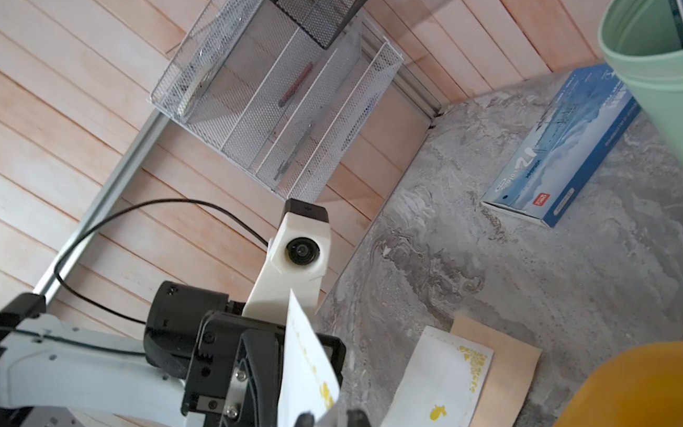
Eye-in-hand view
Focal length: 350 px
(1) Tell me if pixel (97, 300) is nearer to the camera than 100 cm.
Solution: Yep
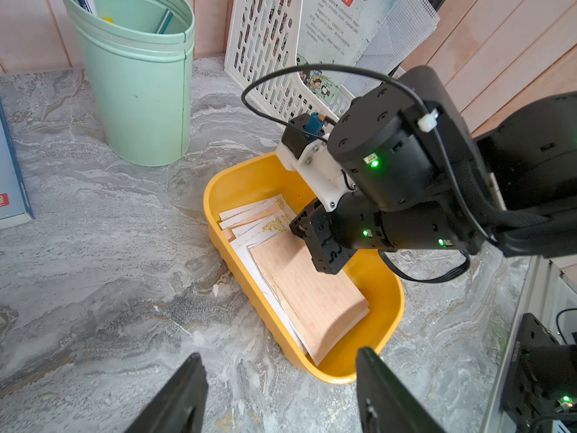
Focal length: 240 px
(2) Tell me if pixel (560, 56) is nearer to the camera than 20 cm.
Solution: Nope
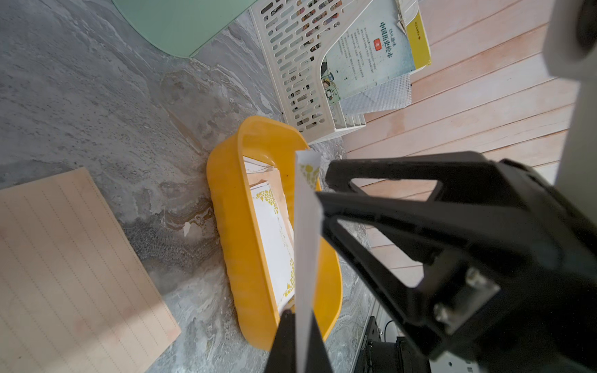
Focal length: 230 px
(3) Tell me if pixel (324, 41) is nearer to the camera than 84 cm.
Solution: Yep
